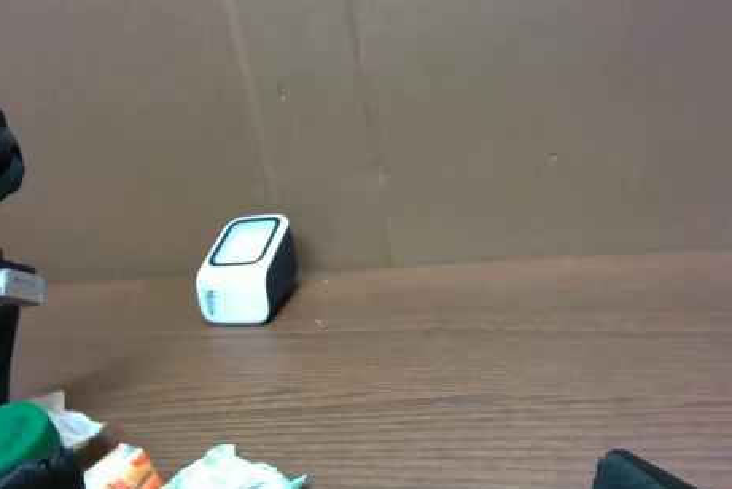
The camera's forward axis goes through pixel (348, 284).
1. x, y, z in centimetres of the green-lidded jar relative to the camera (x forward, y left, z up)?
(31.0, 20.6, -9.3)
